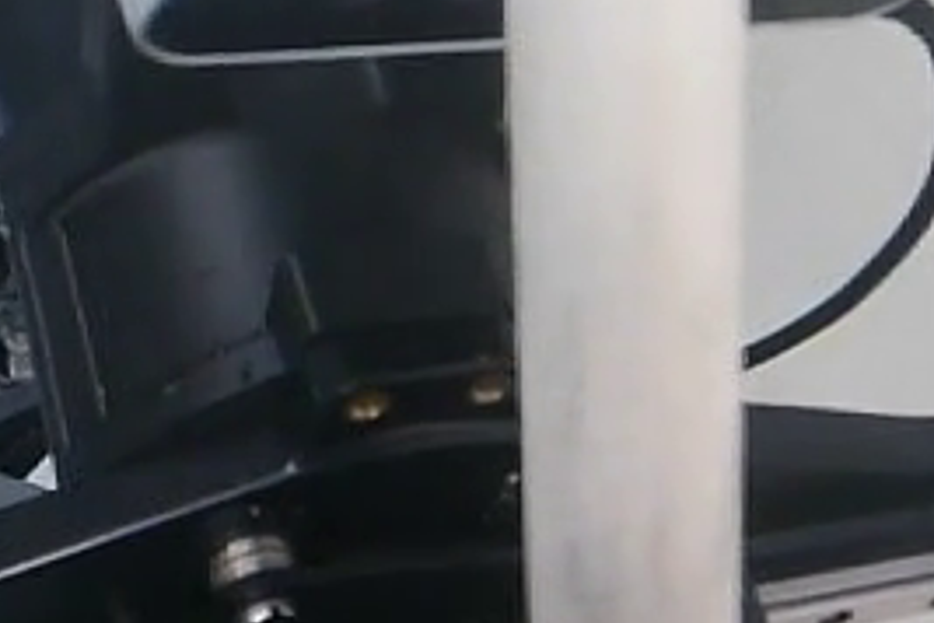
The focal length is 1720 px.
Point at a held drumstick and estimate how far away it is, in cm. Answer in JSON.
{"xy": [631, 386], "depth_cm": 9.9}
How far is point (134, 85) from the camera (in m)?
0.18
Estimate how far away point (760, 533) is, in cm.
18.3
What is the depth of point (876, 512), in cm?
18.5
